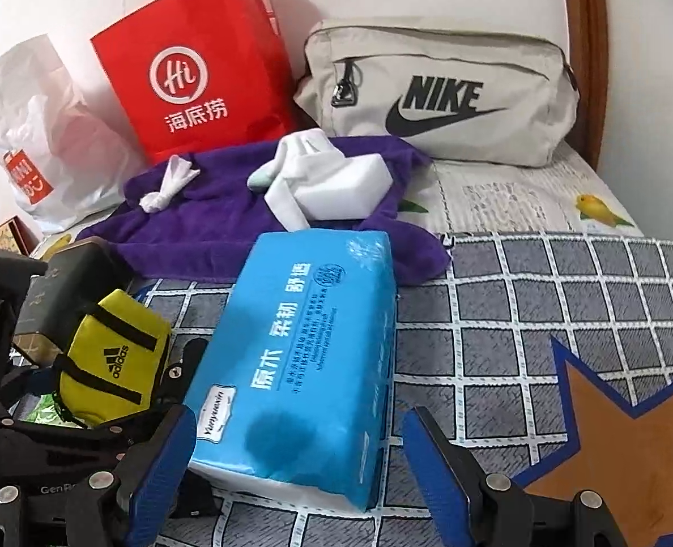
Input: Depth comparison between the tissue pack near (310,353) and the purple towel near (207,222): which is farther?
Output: The purple towel, it's more distant.
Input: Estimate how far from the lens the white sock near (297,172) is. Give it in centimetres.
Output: Looks like 27.5 centimetres.
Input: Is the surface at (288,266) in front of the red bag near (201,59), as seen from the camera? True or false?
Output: true
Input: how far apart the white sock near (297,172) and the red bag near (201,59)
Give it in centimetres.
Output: 24.8 centimetres
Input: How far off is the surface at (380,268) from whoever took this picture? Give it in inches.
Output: Its depth is about 7.6 inches.
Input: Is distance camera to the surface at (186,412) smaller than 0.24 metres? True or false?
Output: true
